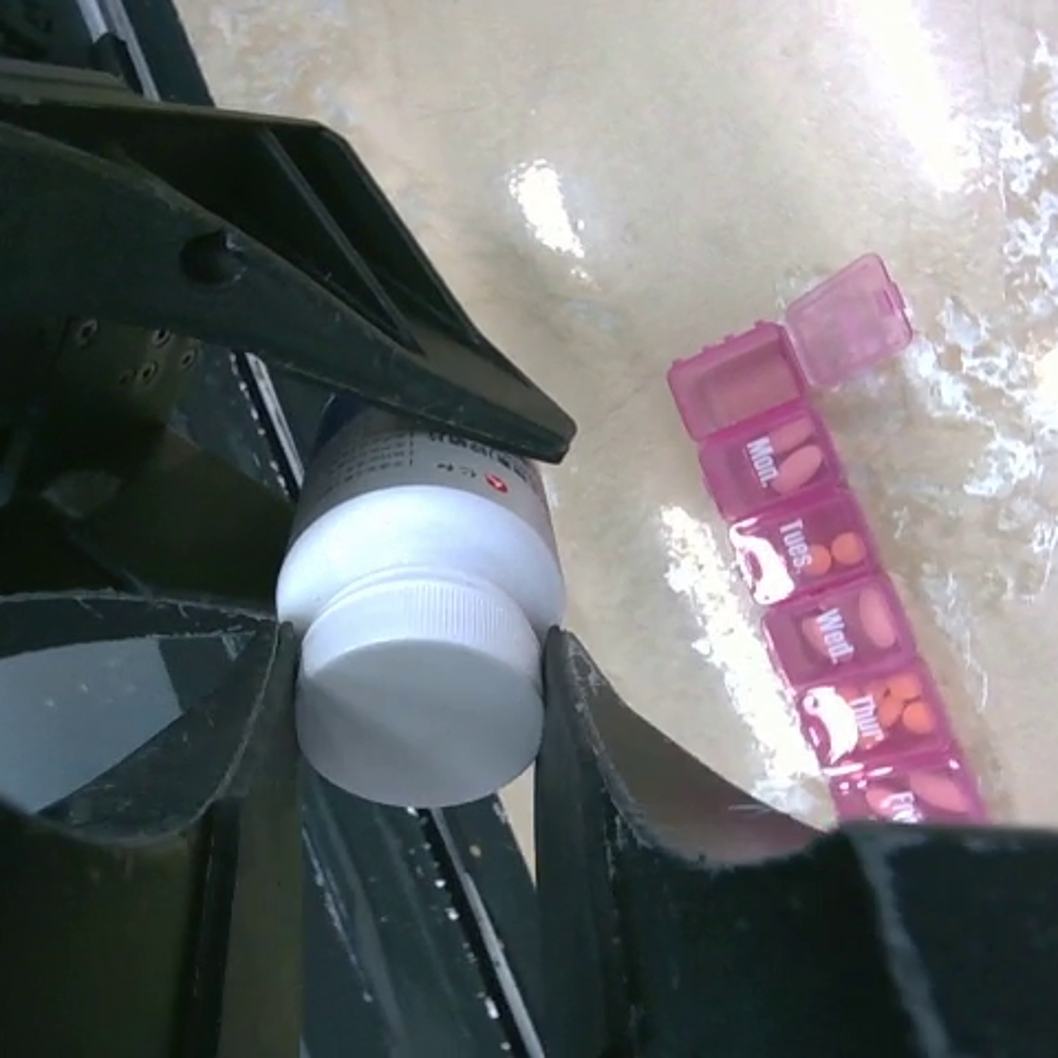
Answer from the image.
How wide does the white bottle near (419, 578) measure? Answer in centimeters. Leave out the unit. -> 4.5
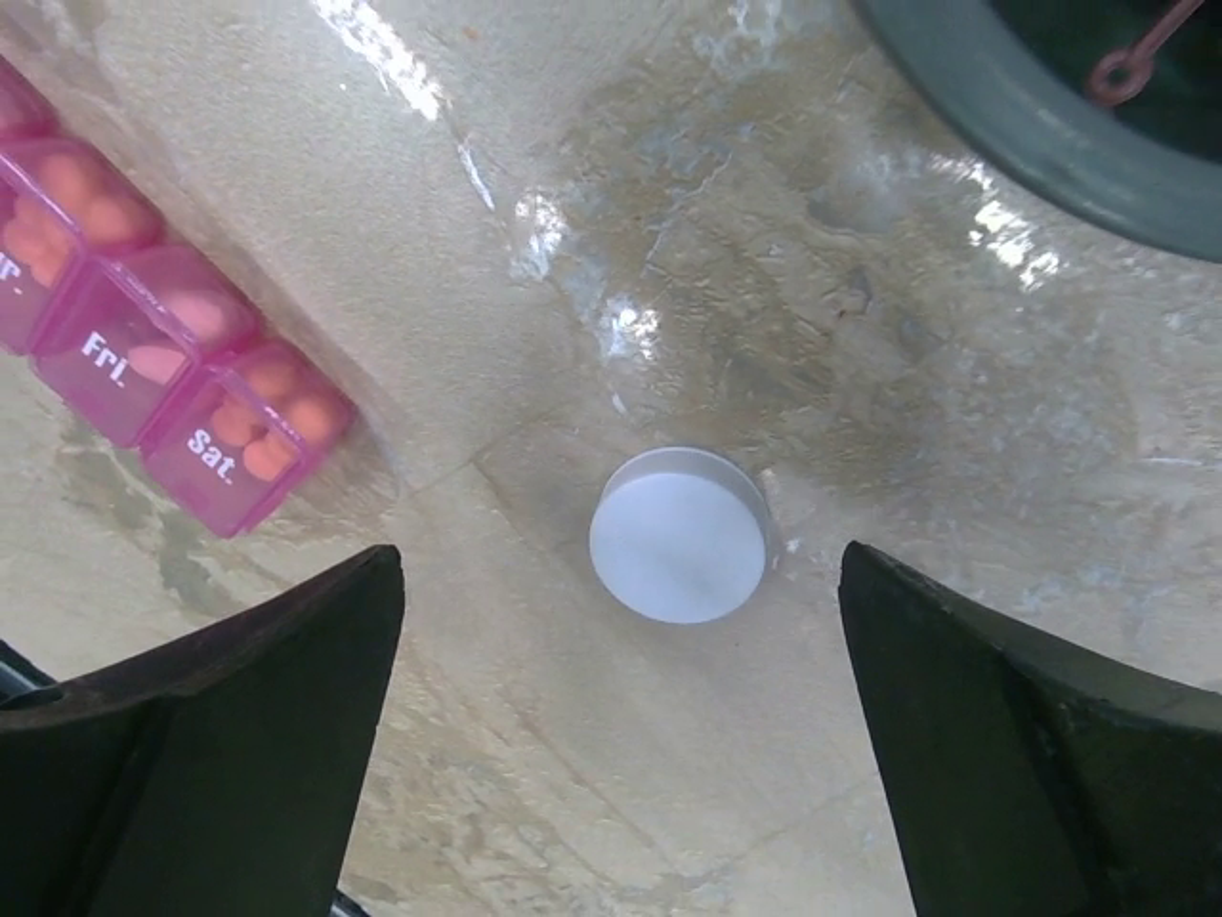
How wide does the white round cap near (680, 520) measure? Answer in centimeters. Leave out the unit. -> 3.8
